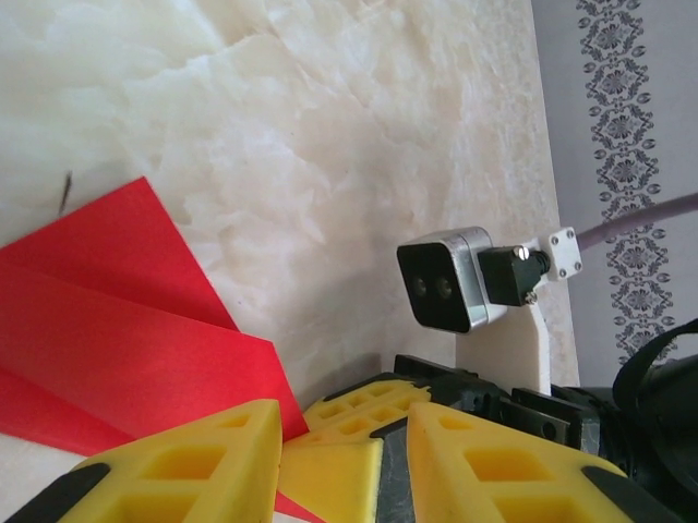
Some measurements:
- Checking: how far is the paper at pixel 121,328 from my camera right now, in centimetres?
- The paper at pixel 121,328 sits about 11.6 cm away.
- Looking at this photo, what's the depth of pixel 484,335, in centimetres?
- I'd estimate 18.0 cm.
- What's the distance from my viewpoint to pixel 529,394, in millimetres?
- The depth is 155 mm.
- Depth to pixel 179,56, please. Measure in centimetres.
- About 15.0 cm from the camera.
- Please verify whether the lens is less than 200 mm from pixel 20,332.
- yes
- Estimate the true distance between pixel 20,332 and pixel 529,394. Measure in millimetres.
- About 159 mm apart.
